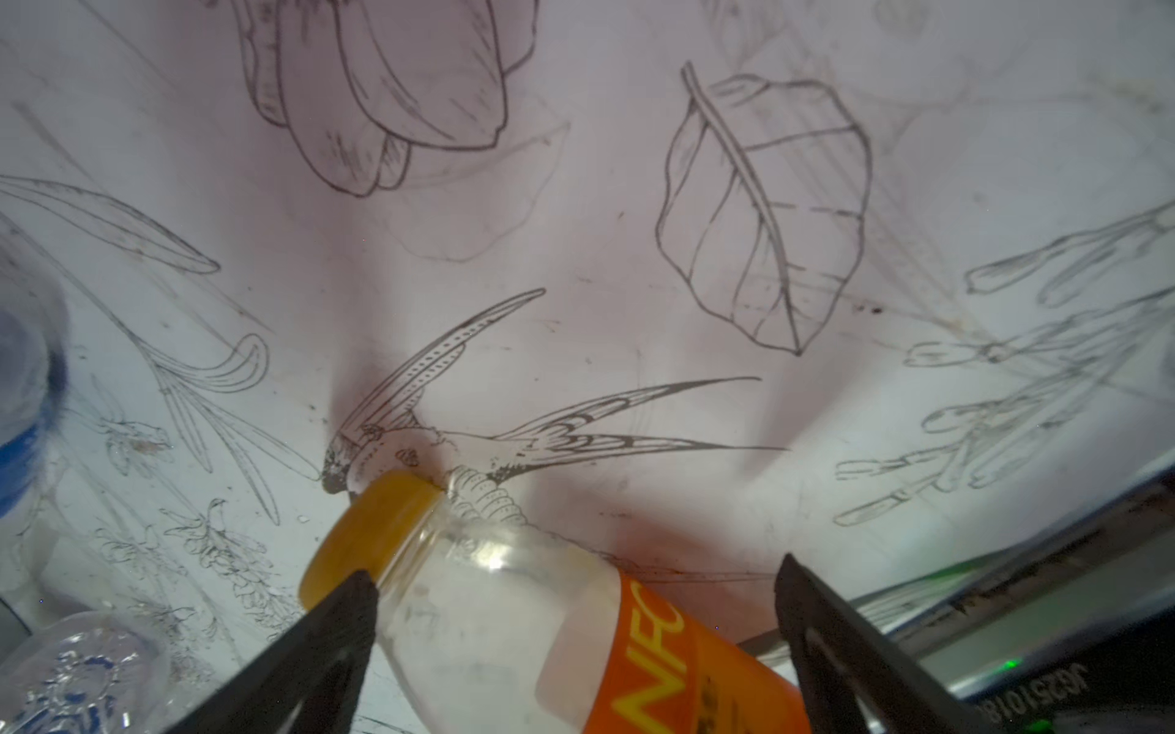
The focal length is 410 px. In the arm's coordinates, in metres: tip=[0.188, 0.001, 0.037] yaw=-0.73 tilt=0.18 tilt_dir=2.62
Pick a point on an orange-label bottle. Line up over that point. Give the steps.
Orange-label bottle: pixel (683, 684)
Where the gripper would land: (599, 485)
Gap right in the picture ≈ 0.027 m
Gap up in the picture ≈ -0.018 m
Picture right, in the arm's axes = (cos(yaw), sin(yaw)) = (cos(-0.73), sin(-0.73)) = (0.745, -0.667)
Picture up, in the arm's axes = (-sin(yaw), cos(yaw)) = (0.667, 0.745)
Move = gap right × picture right + gap up × picture up = 0.027 × (0.745, -0.667) + (-0.018) × (0.667, 0.745) = (0.008, -0.031) m
Target = tip + move = (0.188, 0.001) + (0.008, -0.031) = (0.196, -0.030) m
Distance to move = √(0.008² + (-0.031)²) = 0.032 m
Lined up before the move (within 0.02 m)? 0.032 ≥ 0.02, so no
